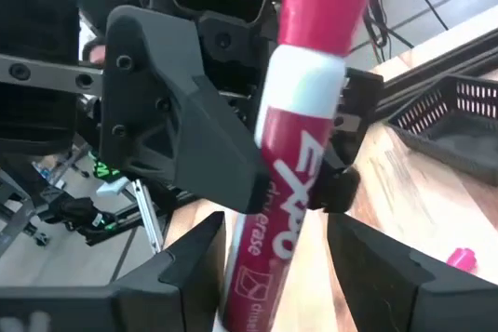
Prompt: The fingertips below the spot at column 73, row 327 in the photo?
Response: no

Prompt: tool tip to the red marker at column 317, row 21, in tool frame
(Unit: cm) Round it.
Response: right by 0; up by 6; back by 3

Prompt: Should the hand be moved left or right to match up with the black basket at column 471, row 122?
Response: right

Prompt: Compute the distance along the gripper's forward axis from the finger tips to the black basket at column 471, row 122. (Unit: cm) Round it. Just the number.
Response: 30

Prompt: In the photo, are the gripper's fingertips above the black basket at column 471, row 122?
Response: no

